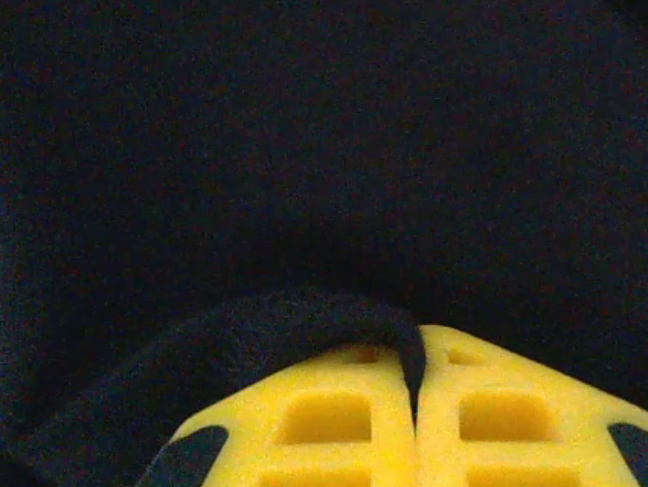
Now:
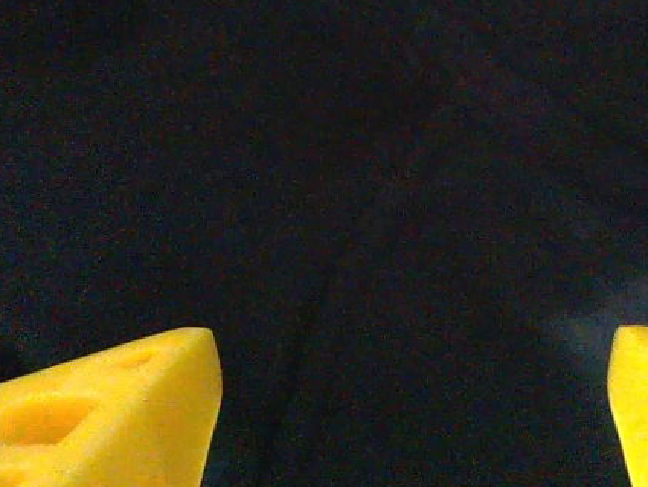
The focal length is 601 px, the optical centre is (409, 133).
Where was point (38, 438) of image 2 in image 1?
on the gripper
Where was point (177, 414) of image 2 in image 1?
on the gripper
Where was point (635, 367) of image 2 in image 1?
on the gripper
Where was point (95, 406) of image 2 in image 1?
on the gripper
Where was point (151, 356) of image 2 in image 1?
on the gripper
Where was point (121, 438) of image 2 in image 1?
on the gripper
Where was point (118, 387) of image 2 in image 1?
on the gripper
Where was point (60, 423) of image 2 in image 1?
on the gripper
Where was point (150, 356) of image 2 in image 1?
on the gripper
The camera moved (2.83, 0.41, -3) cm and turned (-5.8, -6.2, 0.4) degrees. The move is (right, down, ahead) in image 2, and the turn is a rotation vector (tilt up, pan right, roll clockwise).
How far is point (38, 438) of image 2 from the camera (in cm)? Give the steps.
Same point in image 1: it moves with the camera, so can't triangulate
Estimated depth ≈ 7.2 cm
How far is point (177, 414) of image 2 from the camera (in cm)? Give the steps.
Same point in image 1: it moves with the camera, so can't triangulate
Estimated depth ≈ 7.9 cm
